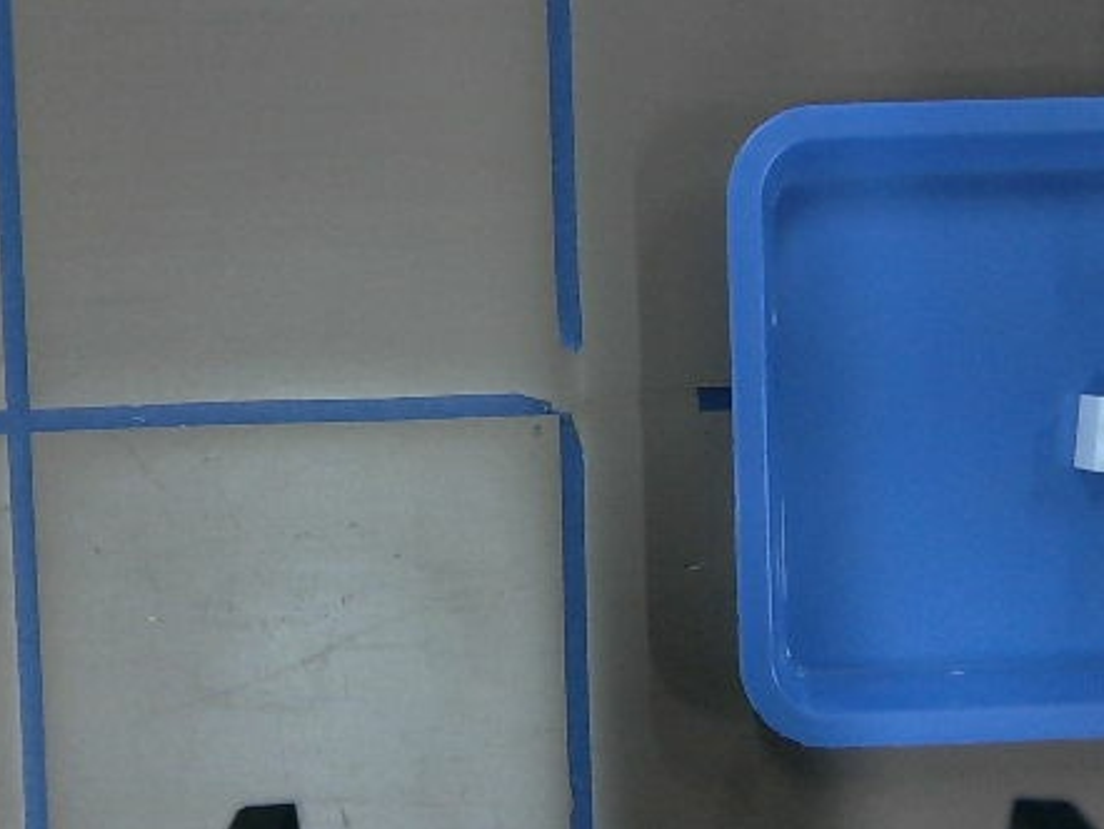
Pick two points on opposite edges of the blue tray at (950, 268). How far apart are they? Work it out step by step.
Physical span ≈ 26.2 cm
Edges: (1044, 100), (1061, 734)
Span in pixels = √((1061 - 1044)² + (734 - 100)²) = 634 px
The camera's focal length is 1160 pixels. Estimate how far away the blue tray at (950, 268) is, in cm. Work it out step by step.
Distance = focal length × physical span / span in pixels = 1160 × 26.2 / 634 = 47.9 cm
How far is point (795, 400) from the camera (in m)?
0.51
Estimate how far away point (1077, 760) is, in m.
0.52
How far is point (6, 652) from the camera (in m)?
0.51
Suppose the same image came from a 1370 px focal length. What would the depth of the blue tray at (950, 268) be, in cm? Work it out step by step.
Distance = focal length × physical span / span in pixels = 1370 × 26.2 / 634 = 56.6 cm
